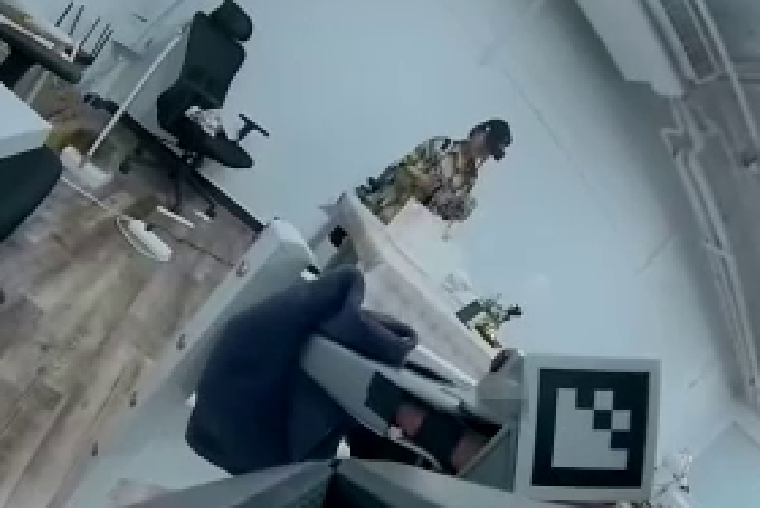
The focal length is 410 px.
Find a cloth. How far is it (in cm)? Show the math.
Location: (261, 414)
Edge pixels: (221, 465), (363, 279)
Apparent span = sqrt((363 - 221)^2 + (465 - 279)^2) = 234 px
Physical span: about 15.0 cm
Depth = focal length * physical span / apparent span = 410 * 15.0 / 234 = 26.3 cm
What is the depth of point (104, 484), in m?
0.282
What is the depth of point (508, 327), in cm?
340.1
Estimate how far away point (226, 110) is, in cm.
255.0
